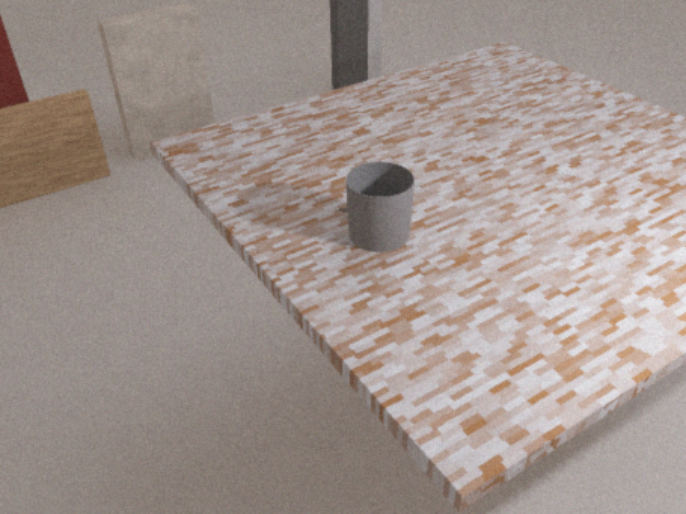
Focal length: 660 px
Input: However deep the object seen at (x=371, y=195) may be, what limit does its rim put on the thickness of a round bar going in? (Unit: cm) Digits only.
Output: 9.8
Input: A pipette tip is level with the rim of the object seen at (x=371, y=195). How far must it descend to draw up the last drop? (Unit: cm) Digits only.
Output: 9.2
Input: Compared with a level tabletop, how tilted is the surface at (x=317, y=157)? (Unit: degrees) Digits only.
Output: 0
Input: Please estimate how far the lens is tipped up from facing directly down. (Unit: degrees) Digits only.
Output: 52
